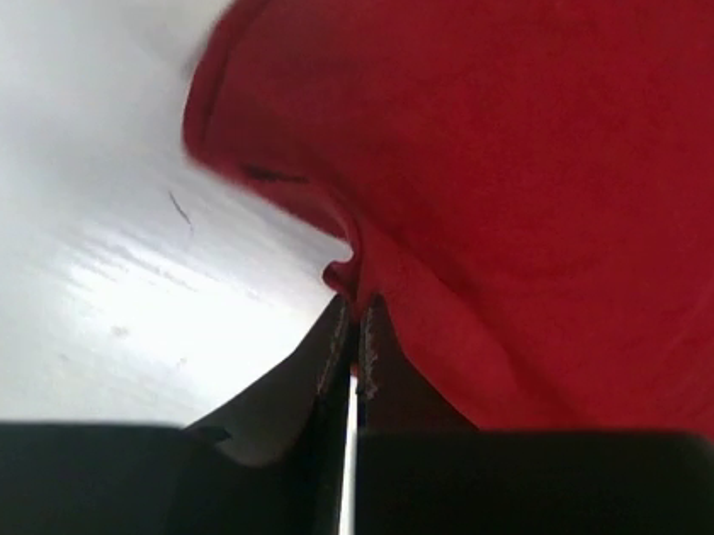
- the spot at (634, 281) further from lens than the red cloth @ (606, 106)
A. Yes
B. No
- A
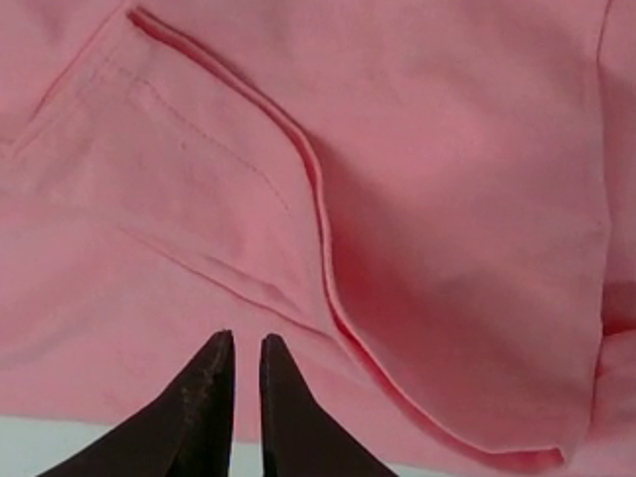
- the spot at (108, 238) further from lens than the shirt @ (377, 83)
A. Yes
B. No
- A
